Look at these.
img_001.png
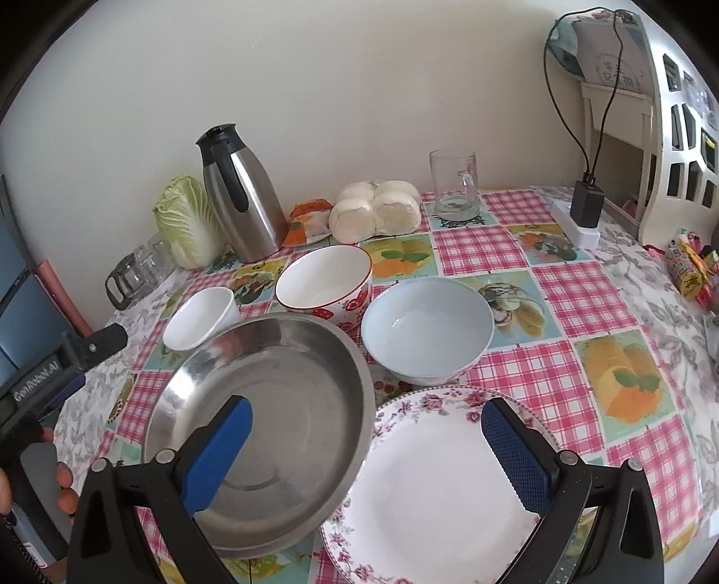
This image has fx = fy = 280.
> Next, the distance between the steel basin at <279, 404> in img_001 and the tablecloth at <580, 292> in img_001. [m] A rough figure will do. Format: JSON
{"value_m": 0.37}
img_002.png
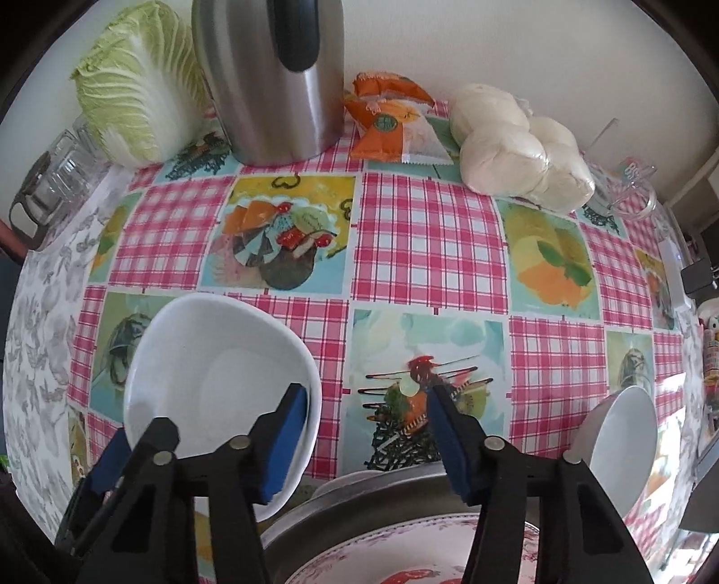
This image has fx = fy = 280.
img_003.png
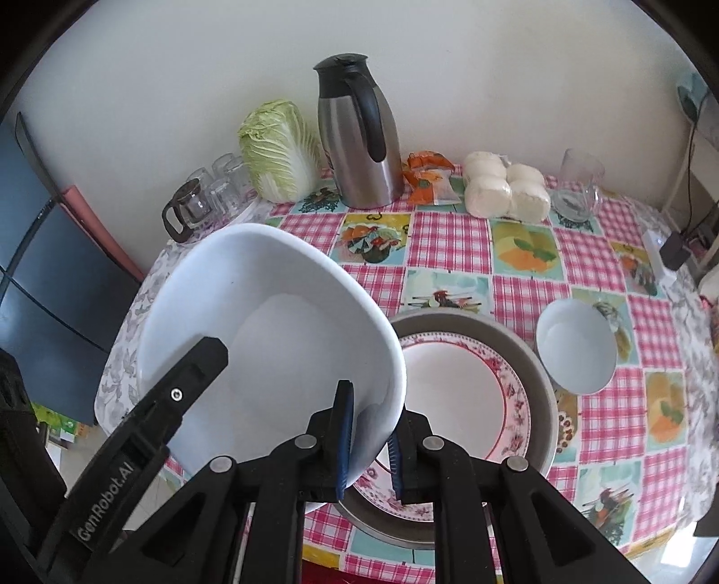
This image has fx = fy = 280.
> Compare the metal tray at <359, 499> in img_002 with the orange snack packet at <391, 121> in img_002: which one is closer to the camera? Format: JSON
{"value": "metal tray"}
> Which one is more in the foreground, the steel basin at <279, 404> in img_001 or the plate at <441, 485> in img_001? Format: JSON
{"value": "plate"}
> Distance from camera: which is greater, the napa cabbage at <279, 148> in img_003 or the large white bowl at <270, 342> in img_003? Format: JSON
{"value": "napa cabbage"}
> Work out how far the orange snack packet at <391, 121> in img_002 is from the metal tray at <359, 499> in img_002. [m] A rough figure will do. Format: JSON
{"value_m": 0.27}
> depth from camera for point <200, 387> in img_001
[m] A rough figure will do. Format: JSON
{"value_m": 0.25}
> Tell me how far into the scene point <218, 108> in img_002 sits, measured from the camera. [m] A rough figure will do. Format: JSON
{"value_m": 0.17}
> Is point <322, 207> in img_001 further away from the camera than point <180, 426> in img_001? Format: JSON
{"value": true}
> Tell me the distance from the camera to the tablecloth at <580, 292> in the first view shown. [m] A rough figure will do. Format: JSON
{"value_m": 0.27}
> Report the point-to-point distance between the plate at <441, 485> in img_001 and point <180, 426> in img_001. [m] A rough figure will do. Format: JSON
{"value_m": 0.25}
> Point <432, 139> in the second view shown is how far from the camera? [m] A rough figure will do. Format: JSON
{"value_m": 0.20}
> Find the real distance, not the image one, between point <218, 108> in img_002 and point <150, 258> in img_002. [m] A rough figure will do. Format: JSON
{"value_m": 0.15}
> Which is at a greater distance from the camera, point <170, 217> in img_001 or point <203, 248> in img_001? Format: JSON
{"value": "point <203, 248> in img_001"}
